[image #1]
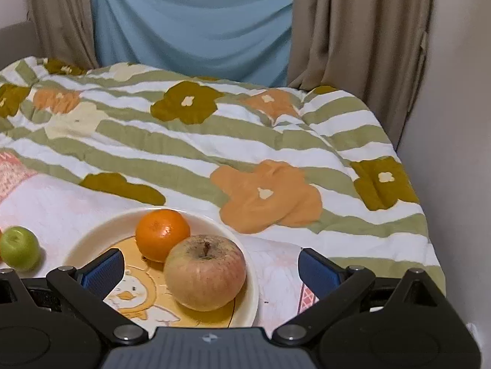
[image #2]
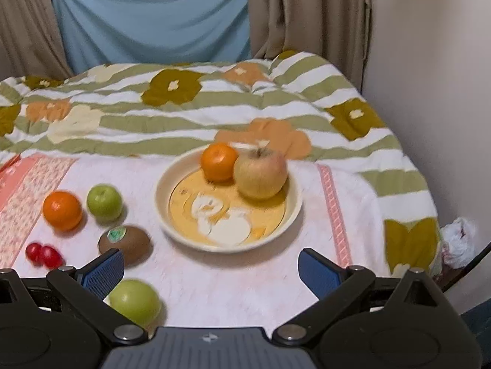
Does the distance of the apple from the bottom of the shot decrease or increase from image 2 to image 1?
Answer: Decrease.
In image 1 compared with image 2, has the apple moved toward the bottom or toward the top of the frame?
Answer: Toward the bottom.
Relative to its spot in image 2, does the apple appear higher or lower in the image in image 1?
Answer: Lower.
